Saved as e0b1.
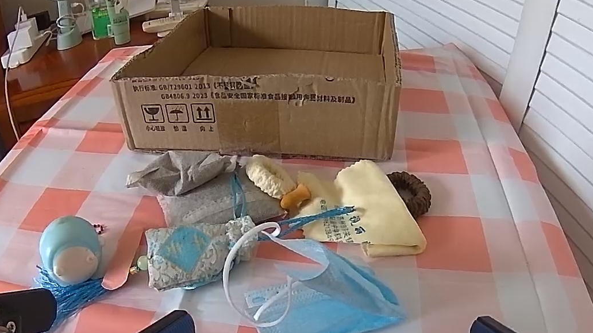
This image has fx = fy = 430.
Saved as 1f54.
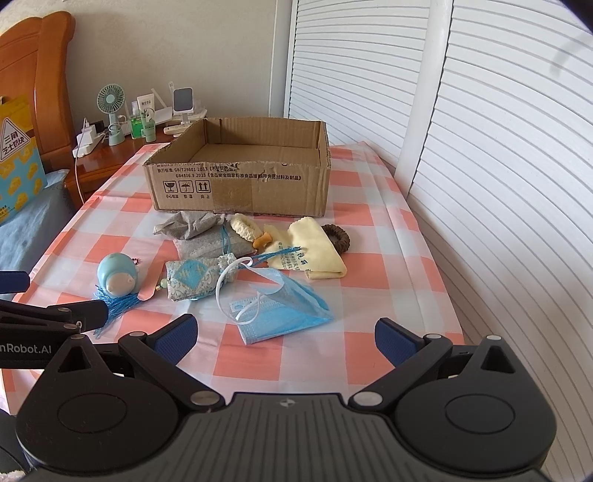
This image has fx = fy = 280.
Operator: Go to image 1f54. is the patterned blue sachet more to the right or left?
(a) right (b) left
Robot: b
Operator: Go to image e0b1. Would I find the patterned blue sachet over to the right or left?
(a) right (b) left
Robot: b
